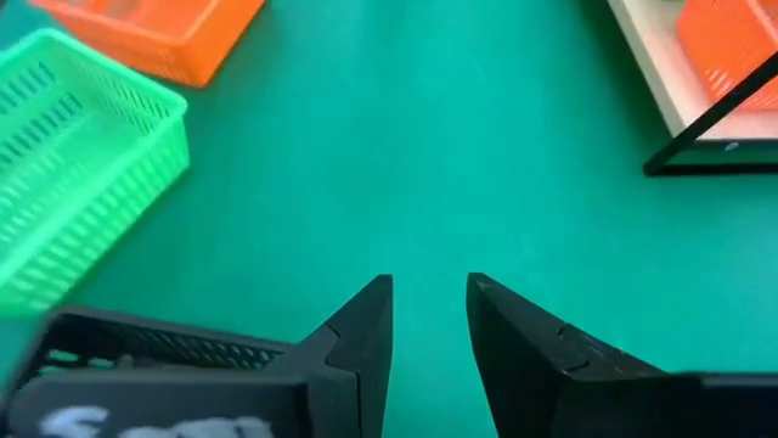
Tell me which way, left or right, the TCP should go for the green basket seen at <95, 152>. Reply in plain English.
Relative to my fingers, the green basket seen at <95, 152> is on my left.
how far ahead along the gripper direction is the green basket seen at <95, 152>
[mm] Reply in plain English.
For the fingertips to be even with the green basket seen at <95, 152>, the arm must advance 180 mm.
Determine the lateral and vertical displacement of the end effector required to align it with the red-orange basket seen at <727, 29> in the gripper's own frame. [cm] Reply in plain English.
The alignment correction needed for the red-orange basket seen at <727, 29> in the gripper's frame is 21.0 cm right and 8.4 cm up.
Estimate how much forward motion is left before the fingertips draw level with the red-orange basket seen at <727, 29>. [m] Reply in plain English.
Measured along the approach axis, the fingertips are short of the red-orange basket seen at <727, 29> by 0.192 m.
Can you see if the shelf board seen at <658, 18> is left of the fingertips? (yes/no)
No.
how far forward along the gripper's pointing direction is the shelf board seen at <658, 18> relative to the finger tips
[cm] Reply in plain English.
The forward distance from the fingertips along the approach axis to the shelf board seen at <658, 18> is 26.0 cm.
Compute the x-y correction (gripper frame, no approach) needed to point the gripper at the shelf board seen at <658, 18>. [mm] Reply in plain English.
The in-plane displacement from the gripper axis to the shelf board seen at <658, 18> amounts to 205 mm right and 99 mm up.
